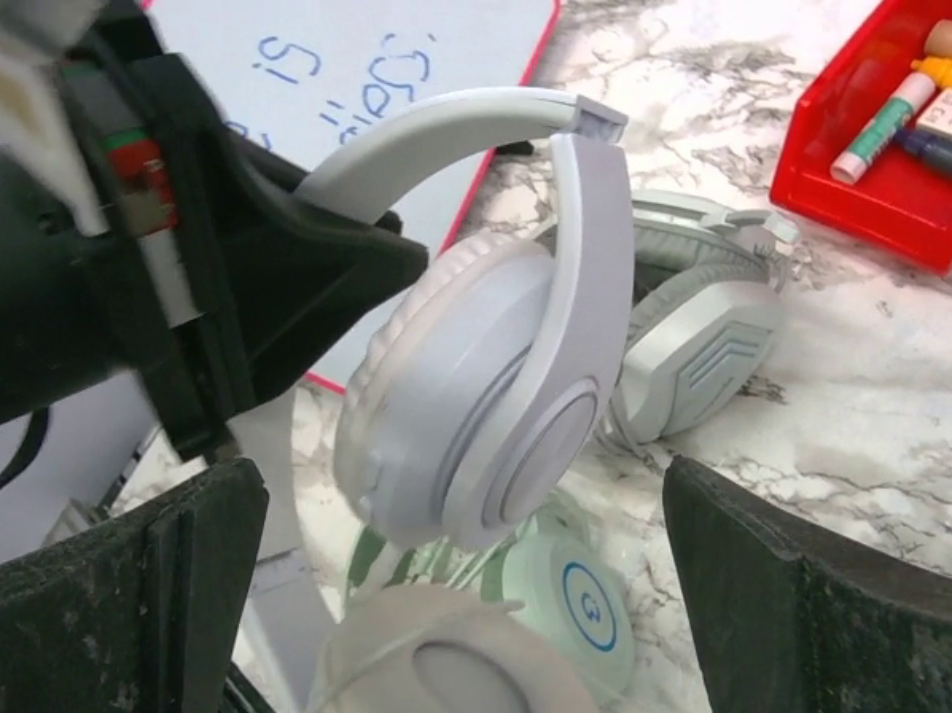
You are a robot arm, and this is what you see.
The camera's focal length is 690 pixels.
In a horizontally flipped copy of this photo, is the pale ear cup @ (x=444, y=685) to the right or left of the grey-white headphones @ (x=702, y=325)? right
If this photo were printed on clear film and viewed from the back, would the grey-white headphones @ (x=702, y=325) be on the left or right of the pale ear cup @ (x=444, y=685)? left
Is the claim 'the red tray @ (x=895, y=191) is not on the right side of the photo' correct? no
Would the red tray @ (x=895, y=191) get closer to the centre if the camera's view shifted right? yes
